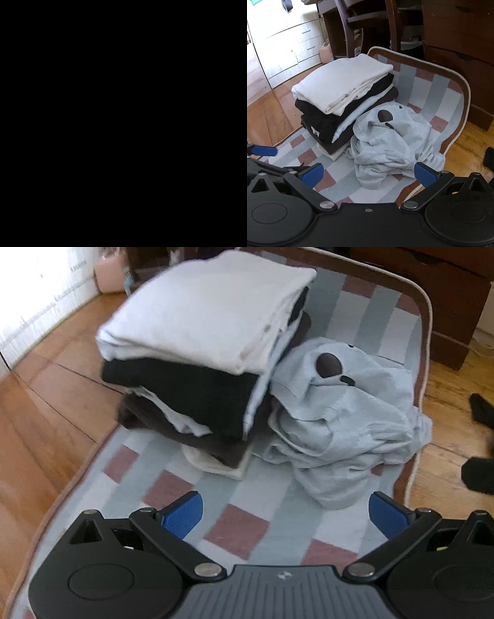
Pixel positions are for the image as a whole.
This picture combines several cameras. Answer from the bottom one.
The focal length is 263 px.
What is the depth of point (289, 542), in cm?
32.8
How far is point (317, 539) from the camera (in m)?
0.330
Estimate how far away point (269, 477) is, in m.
0.389
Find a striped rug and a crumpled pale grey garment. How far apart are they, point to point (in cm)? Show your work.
Striped rug: at (241, 528), depth ≈ 34.1 cm
Crumpled pale grey garment: at (347, 433), depth ≈ 31.1 cm
Difference across the image ≈ 18.6 cm
Depth difference = 34.1 - 31.1 = 3.0 cm
Distance = √(difference across the image² + depth difference²) = √(18.6² + 3.0²) = 18.8 cm
